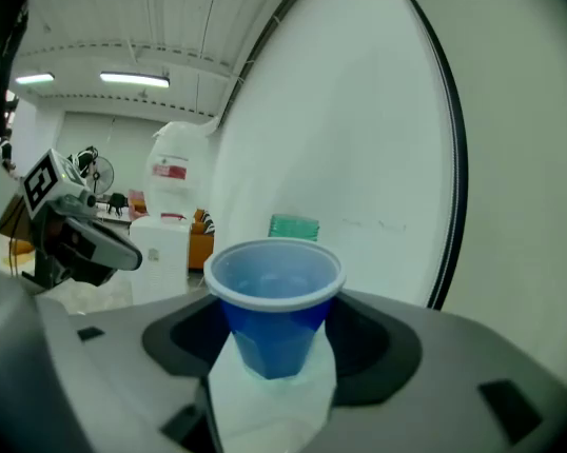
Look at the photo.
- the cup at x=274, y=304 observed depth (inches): 2.8
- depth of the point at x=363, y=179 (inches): 9.6
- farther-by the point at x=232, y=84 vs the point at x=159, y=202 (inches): 45.5
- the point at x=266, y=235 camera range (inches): 22.0
